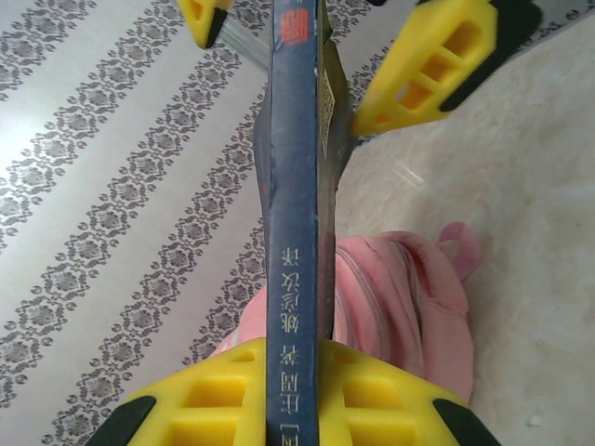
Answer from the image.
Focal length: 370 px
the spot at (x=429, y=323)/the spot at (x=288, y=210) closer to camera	spot at (x=288, y=210)
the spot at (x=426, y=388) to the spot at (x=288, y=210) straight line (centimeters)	4.2
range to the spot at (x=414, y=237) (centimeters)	35.8
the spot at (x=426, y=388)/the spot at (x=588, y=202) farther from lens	spot at (x=588, y=202)
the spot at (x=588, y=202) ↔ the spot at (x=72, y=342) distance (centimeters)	69.0
